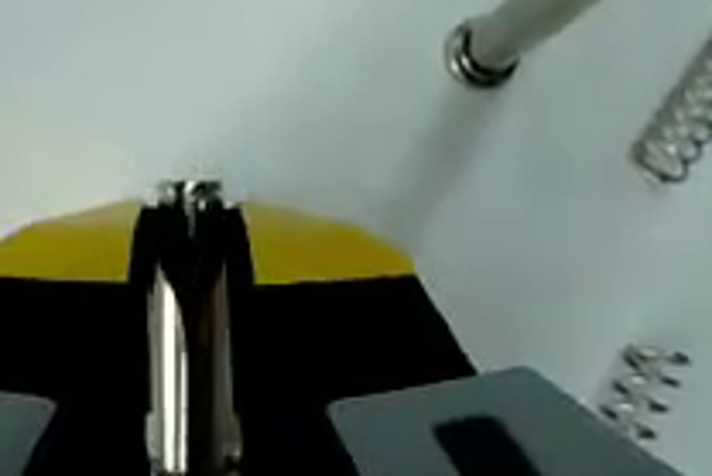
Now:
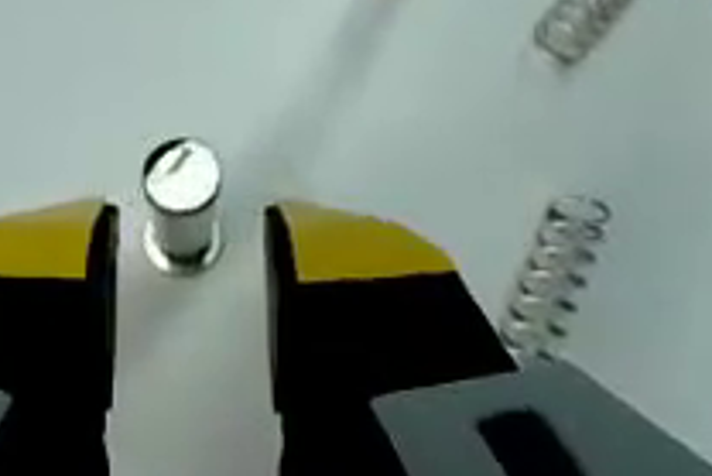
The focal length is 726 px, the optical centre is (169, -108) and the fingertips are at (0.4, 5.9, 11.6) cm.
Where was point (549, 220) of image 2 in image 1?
[633, 356]
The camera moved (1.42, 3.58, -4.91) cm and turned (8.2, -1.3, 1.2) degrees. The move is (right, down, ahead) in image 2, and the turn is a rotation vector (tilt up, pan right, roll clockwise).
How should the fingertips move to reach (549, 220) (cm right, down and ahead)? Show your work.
Same point in image 1: (633, 356)
Lens distortion: too large to triangulate
Estimated depth ≈ 14.3 cm
Right of the camera ≈ 9.0 cm
Down from the camera ≈ 7.8 cm
From the fingertips = (right, down, depth) - fingertips = (9.0, 7.8, 14.3) - (0.4, 5.9, 11.6) = (8.6, 1.9, 2.7) cm
Between the fingers? no
